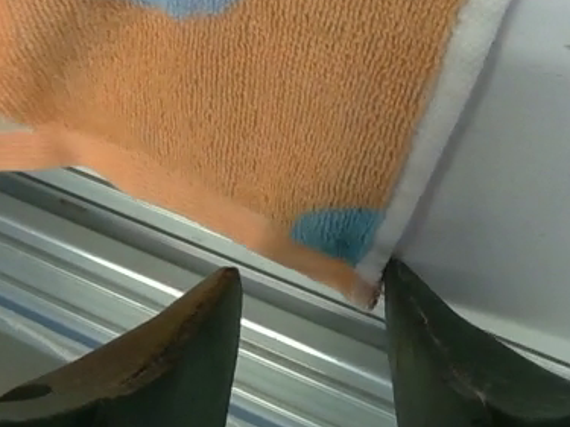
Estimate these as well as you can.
### The point at (377, 268) — depth? (in mm) A rough figure will do. Tell me briefly.
In camera coordinates, the point at (377, 268) has a depth of 145 mm.

### Looking at this photo, what's the depth of the point at (280, 152)? (in mm) A rough figure will do. Tell me briefly.
The z-distance from the camera to the point at (280, 152) is 131 mm.

### Report the depth value at the point at (17, 234). (in mm) A rough figure will do. Tell me briefly.
The distance from the camera to the point at (17, 234) is 225 mm.

### How far away from the viewer does the point at (17, 239) sit? (in mm) A rough figure will do. Tell me briefly.
The z-distance from the camera to the point at (17, 239) is 227 mm.

